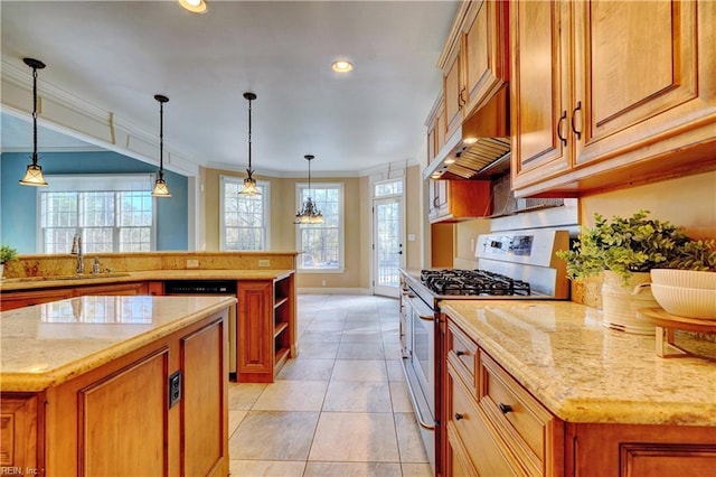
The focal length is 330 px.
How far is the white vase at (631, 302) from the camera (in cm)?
101.0
